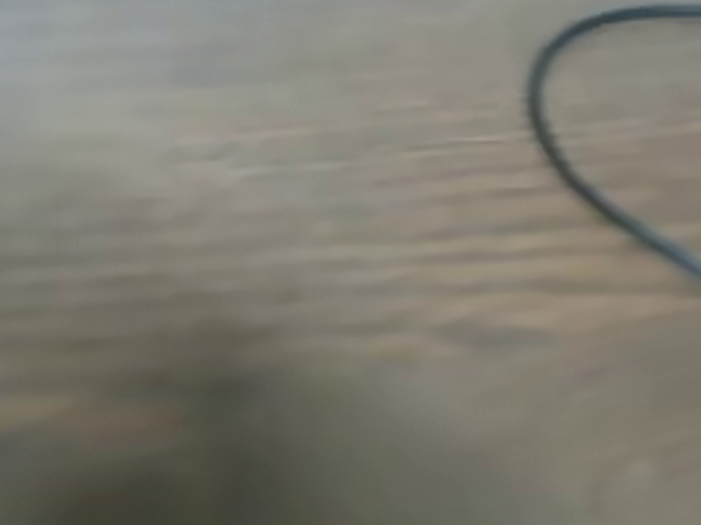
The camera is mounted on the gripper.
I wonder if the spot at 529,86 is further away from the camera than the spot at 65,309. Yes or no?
yes
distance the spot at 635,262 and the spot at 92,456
20.4 centimetres
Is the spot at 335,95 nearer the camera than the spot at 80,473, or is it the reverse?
the spot at 80,473
